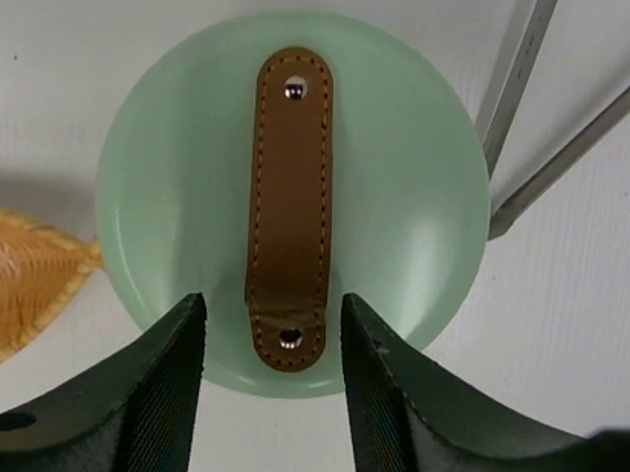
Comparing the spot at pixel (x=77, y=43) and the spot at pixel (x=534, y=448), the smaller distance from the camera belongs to the spot at pixel (x=534, y=448).
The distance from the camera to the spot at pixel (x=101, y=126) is 12.0 in.
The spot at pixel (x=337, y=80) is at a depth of 6.2 in.
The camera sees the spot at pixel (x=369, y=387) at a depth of 4.0 in.
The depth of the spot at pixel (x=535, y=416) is 14.3 in.
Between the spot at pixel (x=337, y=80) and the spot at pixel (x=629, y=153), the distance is 9.1 in.
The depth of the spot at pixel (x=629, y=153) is 12.7 in.
